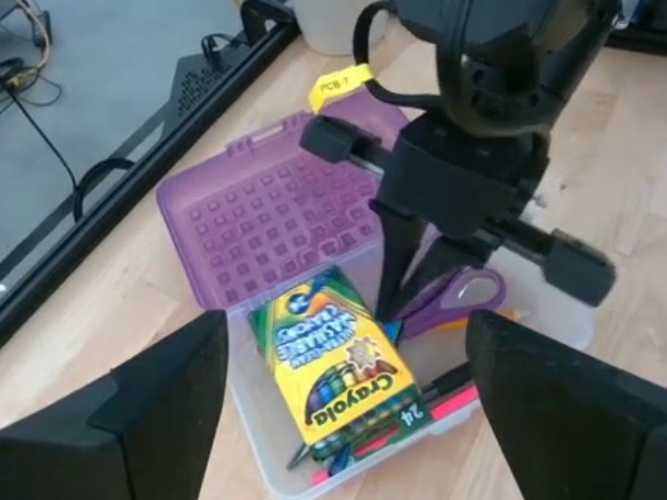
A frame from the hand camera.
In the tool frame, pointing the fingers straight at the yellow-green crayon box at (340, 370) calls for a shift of 1.0 centimetres to the right and 11.3 centimetres down.
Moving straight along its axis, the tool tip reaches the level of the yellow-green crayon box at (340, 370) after 15.4 centimetres.
